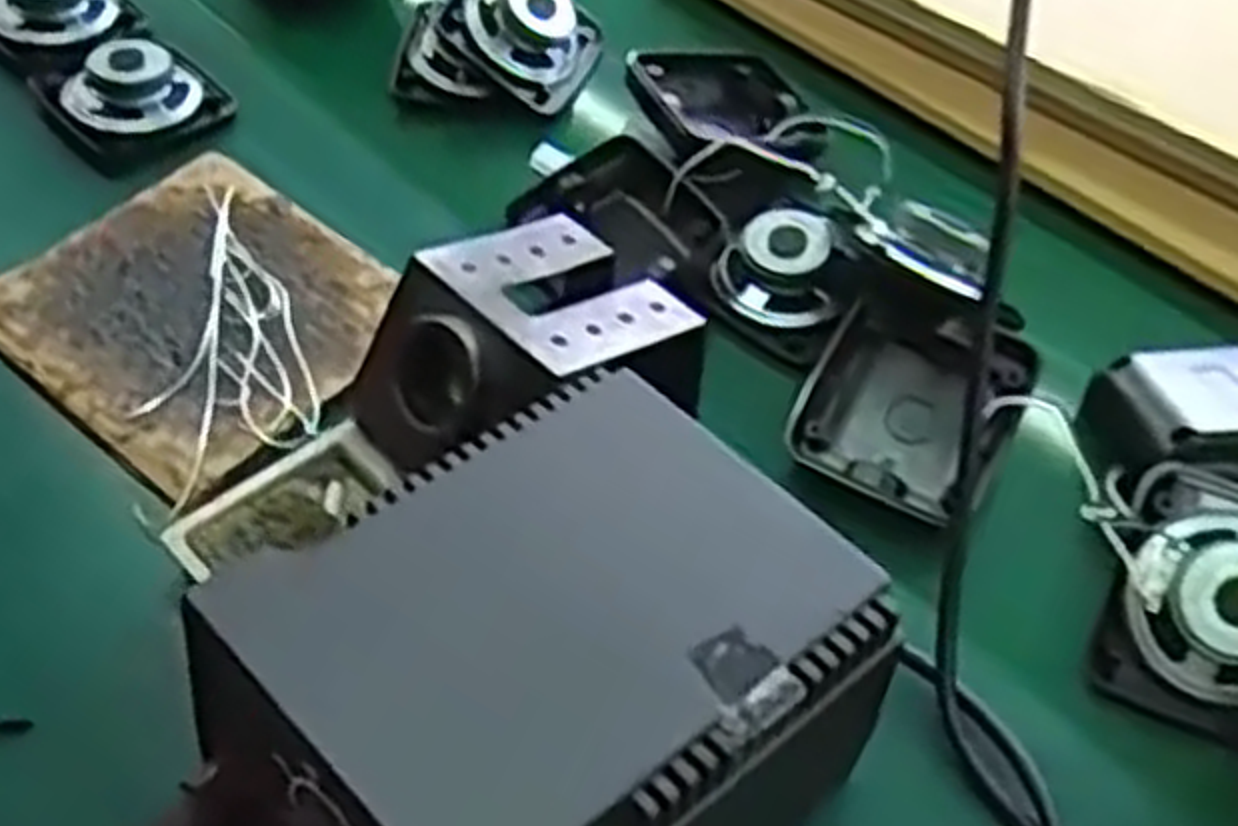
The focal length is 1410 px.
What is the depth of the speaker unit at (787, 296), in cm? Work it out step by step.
Endpoints: (825, 215), (748, 339)
Physical size ≈ 5.4 cm
Size in pixels = √((825 - 748)² + (339 - 215)²) = 146 px
Depth = focal length × physical size / size in pixels = 1410 × 5.4 / 146 = 52.2 cm
